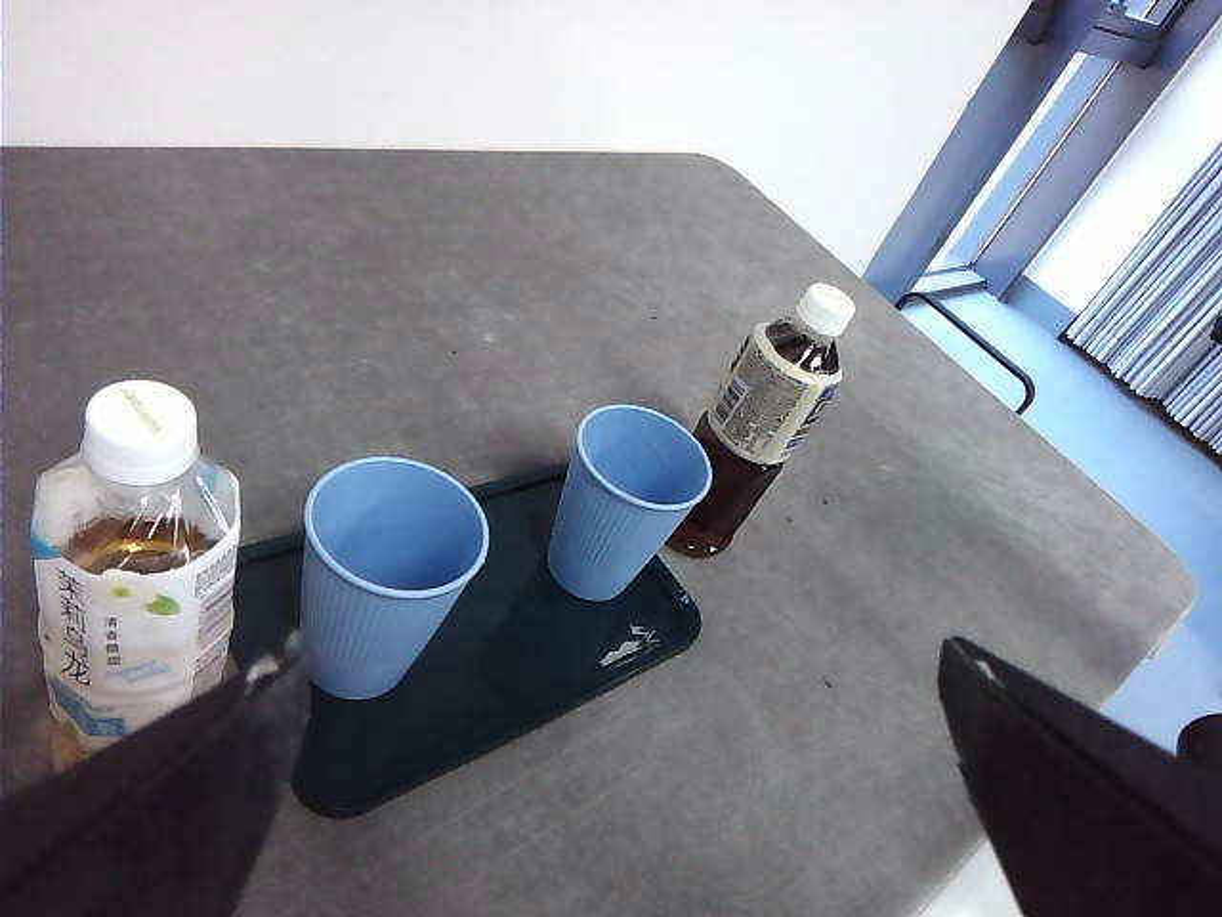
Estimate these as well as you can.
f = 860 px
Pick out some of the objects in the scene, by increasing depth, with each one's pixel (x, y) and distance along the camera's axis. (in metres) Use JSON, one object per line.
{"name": "clear plastic bottle", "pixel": [134, 535], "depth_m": 0.274}
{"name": "blue plastic cup", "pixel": [392, 543], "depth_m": 0.443}
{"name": "dark brown bottle", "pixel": [785, 373], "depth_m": 0.496}
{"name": "black tray", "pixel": [516, 652], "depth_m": 0.501}
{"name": "blue plastic cup", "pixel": [634, 472], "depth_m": 0.537}

